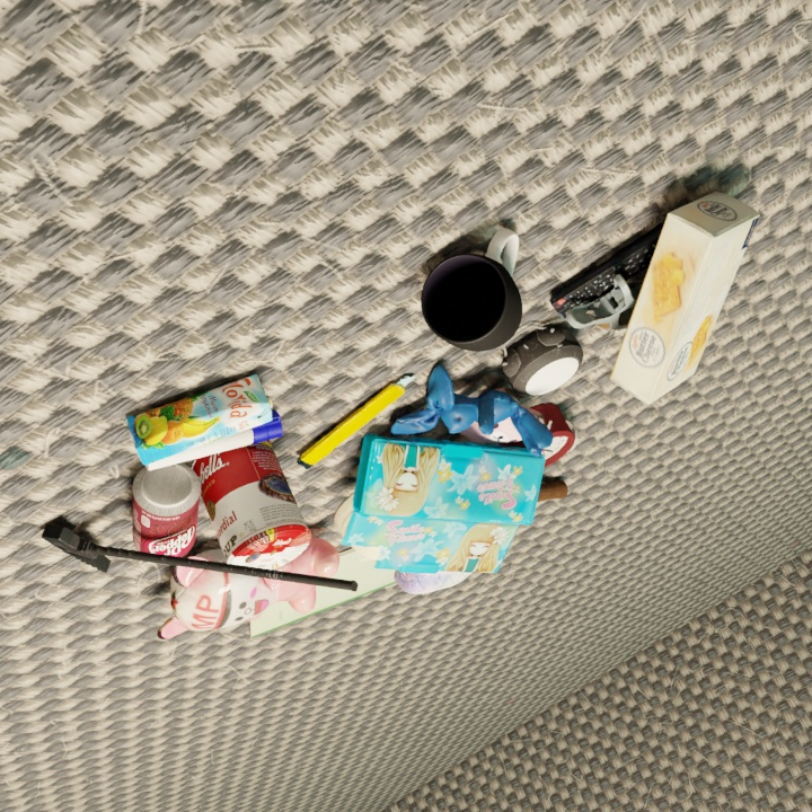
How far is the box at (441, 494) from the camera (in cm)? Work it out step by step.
Edges: (351, 503), (538, 503)
Physical size ≈ 22.0 cm
Apparent size = 538 - 351 = 187 px
Focal length ≈ 1030 px
Distance from the camera = focal length · physical size / apparent size = 1030 · 22.0 / 187 = 121.2 cm
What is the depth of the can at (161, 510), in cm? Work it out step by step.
Edges: (177, 464), (177, 557)
Physical size ≈ 9.3 cm
Apparent size = 557 - 464 = 93 px
Distance from the camera = focal length · physical size / apparent size = 1030 · 9.3 / 93 = 103.0 cm
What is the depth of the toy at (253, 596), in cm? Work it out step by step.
Edges: (171, 605), (338, 570)
Physical size ≈ 20.6 cm
Apparent size = √((338 - 171)² + (605 - 570)²) = 171 px
Distance from the camera = focal length · physical size / apparent size = 1030 · 20.6 / 171 = 124.1 cm
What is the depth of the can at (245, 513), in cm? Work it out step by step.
Edges: (231, 450), (276, 569)
Physical size ≈ 12.8 cm
Apparent size = √((276 - 231)² + (569 - 450)²) = 127 px
Distance from the camera = focal length · physical size / apparent size = 1030 · 12.8 / 127 = 103.8 cm
